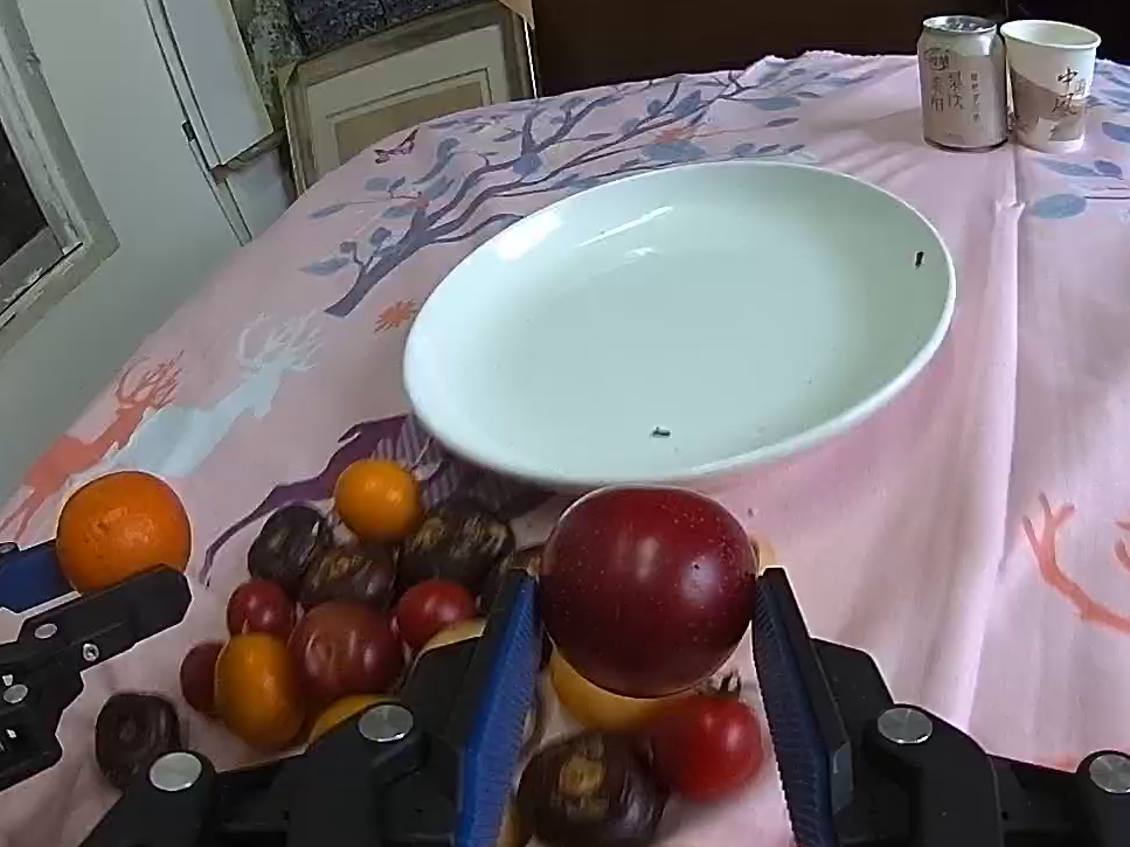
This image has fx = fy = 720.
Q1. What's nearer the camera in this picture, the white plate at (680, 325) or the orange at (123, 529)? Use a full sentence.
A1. In the comparison between the white plate at (680, 325) and the orange at (123, 529), the closer to the camera is the orange.

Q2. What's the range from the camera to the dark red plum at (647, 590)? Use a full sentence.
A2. The dark red plum at (647, 590) is at a depth of 11.1 cm.

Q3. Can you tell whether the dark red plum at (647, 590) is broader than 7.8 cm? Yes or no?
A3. No.

